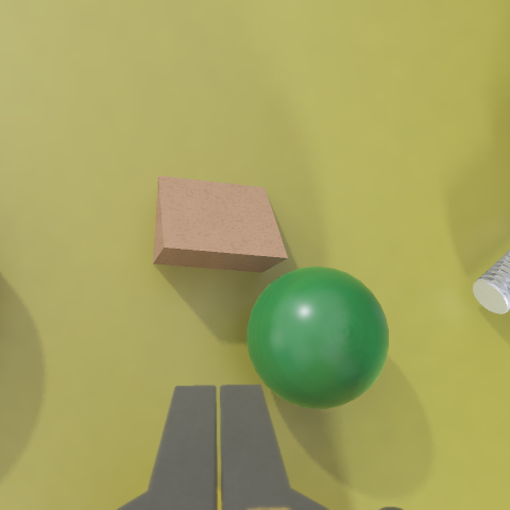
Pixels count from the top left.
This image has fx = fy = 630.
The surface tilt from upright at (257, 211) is 48°.
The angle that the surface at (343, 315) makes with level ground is 10°.
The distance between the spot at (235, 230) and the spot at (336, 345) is 2.5 inches.
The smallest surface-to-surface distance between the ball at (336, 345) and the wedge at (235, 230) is 0.2 inches.
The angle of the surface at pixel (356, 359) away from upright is 67°.
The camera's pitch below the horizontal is 71°.
